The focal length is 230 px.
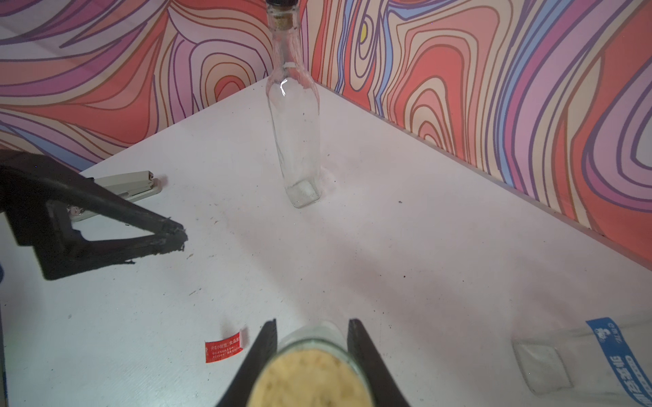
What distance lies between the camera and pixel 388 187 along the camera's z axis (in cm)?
42.4

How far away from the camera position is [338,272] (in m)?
0.34

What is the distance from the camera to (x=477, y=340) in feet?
0.94

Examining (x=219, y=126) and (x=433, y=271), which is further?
(x=219, y=126)

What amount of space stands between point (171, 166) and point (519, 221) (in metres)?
0.65

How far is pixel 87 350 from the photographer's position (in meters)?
0.29

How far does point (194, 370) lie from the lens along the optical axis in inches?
10.94

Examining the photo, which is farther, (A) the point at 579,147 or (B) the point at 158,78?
(B) the point at 158,78

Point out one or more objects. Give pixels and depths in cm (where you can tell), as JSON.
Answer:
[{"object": "cork", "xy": [311, 373]}, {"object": "loose red label scrap", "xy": [223, 346], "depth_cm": 28.8}, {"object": "black-capped bottle", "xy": [293, 141], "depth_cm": 29.7}]

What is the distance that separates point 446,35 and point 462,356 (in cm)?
46.1

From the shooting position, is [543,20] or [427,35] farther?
[427,35]

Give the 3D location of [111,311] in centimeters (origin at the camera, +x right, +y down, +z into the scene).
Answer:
(-28.4, 14.2, 31.9)

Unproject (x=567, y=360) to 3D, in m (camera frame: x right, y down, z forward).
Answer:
(0.299, 0.174, 0.270)

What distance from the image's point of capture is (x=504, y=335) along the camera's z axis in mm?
287

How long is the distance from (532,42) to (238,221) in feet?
1.67

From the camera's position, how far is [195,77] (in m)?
0.57

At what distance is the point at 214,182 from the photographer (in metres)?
0.44

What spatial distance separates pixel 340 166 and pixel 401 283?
0.23 meters
